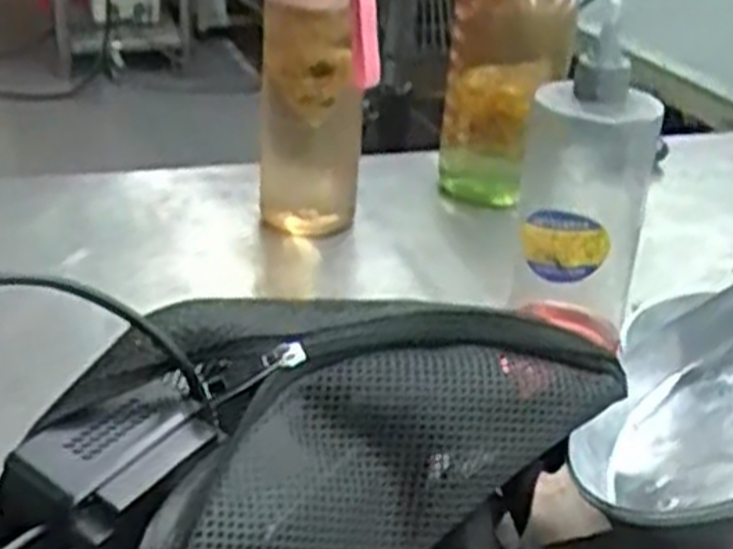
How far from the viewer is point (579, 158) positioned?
512mm

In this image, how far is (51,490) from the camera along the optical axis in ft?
1.175

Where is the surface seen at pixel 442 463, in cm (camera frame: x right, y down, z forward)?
(3.2, 7.9, 42.7)

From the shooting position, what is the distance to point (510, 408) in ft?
1.452

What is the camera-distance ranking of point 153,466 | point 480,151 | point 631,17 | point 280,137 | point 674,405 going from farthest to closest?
point 631,17 → point 480,151 → point 280,137 → point 674,405 → point 153,466

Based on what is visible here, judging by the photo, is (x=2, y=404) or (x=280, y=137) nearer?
(x=2, y=404)

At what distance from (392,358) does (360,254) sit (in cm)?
27.9

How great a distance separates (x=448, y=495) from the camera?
0.424 metres

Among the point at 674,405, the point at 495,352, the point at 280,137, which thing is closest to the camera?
the point at 495,352

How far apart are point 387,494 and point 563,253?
16.5 centimetres

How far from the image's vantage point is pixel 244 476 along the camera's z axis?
383 mm

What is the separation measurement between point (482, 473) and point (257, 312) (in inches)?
4.59

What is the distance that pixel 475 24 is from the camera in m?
0.740

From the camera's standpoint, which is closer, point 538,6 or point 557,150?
point 557,150

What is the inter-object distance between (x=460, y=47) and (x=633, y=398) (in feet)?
1.156

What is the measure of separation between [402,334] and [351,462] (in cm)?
5.8

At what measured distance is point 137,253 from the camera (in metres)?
0.696

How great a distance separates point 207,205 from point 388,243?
5.55 inches

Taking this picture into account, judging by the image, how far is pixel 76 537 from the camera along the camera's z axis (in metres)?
0.356

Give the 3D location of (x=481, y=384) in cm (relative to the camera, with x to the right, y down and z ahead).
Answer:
(5.0, 4.8, 44.3)

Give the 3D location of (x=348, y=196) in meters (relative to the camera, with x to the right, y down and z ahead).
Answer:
(-0.013, -0.057, 0.738)

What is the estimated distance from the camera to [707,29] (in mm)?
1428

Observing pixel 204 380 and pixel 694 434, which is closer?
pixel 204 380
